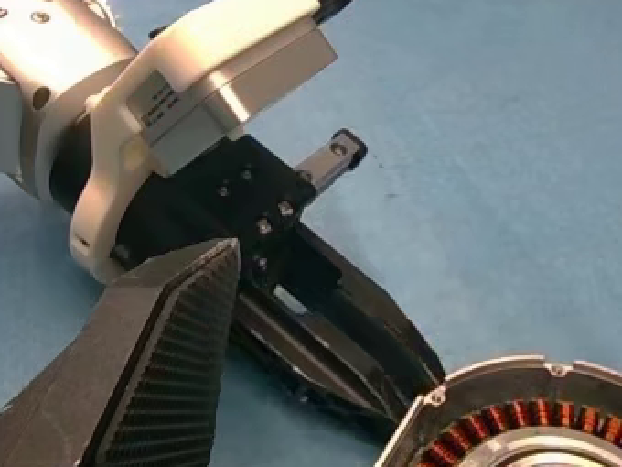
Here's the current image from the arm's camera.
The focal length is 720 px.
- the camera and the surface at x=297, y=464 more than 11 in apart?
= No
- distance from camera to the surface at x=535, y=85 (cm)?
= 36.0
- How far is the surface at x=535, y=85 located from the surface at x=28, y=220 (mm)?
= 246
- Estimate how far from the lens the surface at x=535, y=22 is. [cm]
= 41.3
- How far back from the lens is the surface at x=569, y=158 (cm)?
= 31.4
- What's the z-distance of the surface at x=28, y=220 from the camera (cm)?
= 28.5
